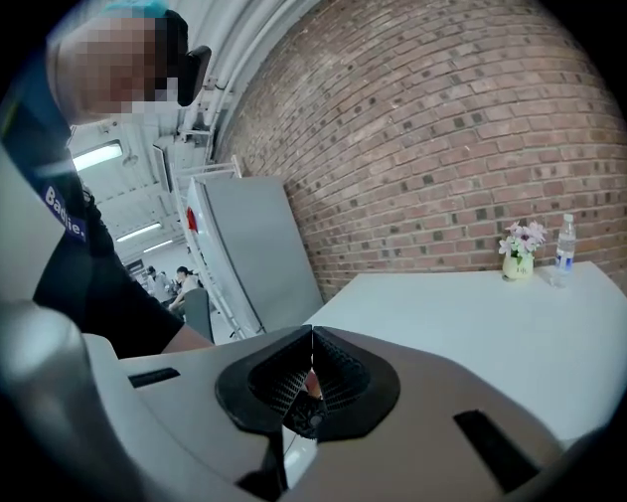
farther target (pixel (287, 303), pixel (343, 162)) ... pixel (287, 303)
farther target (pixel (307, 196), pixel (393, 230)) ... pixel (307, 196)
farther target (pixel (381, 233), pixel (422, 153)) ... pixel (381, 233)
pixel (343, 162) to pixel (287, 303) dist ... 87.2 cm
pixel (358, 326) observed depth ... 48.2 cm
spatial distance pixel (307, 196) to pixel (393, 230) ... 56.7 cm
